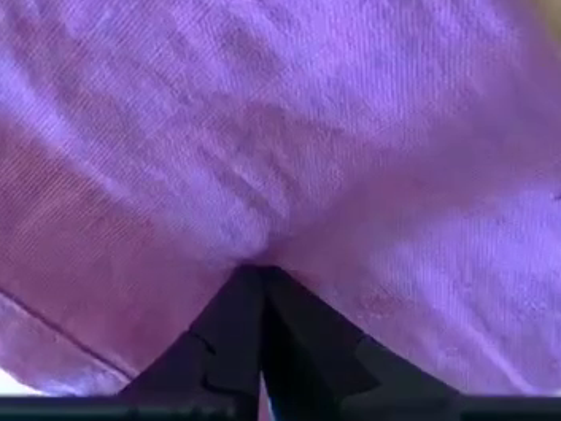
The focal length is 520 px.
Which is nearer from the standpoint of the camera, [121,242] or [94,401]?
[94,401]

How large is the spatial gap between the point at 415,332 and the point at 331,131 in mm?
51

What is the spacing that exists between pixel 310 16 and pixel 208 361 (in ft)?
0.19

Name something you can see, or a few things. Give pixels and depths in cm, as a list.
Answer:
- cloth (250, 224): 10.3 cm

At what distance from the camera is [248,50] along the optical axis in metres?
0.09

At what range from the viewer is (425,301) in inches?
4.46

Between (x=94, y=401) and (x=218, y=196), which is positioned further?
(x=218, y=196)

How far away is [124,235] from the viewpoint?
0.10 metres

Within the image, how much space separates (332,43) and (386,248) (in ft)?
0.14

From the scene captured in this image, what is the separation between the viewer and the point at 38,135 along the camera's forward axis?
92mm

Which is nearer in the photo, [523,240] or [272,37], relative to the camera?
[272,37]

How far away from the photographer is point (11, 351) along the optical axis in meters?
0.12

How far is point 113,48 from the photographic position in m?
0.09

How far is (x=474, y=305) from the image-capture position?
115 millimetres

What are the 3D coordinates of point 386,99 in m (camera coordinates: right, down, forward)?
(0.018, -0.020, 0.093)

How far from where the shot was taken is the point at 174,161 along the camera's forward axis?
97 mm

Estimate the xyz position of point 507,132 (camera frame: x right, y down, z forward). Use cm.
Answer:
(4.0, -1.4, 9.7)
